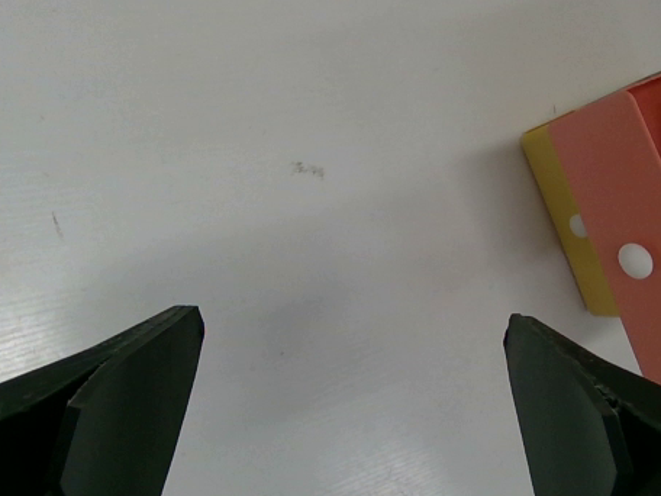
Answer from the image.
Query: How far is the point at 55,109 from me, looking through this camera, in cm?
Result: roughly 37.7 cm
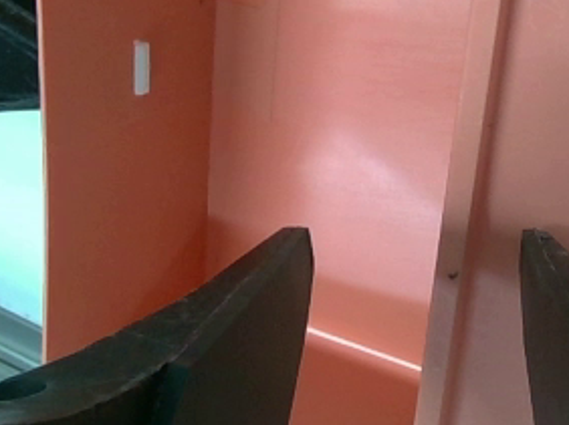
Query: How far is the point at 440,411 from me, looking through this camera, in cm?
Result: roughly 17.0 cm
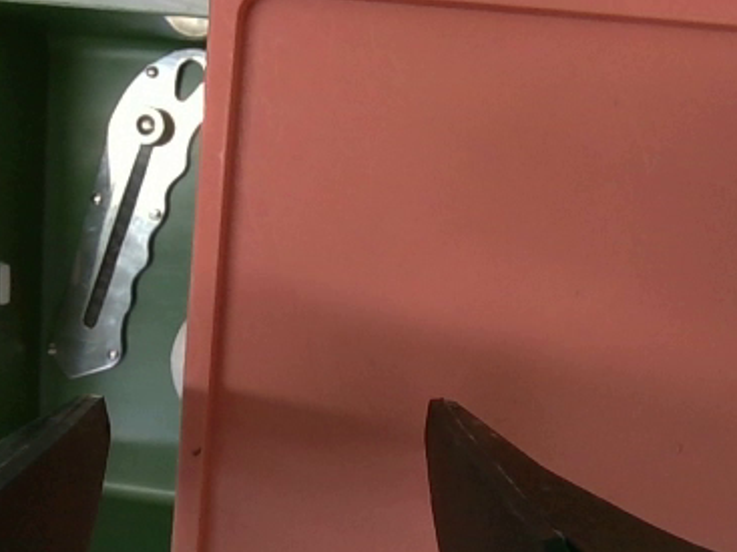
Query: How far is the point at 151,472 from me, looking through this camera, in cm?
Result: roughly 31.1 cm
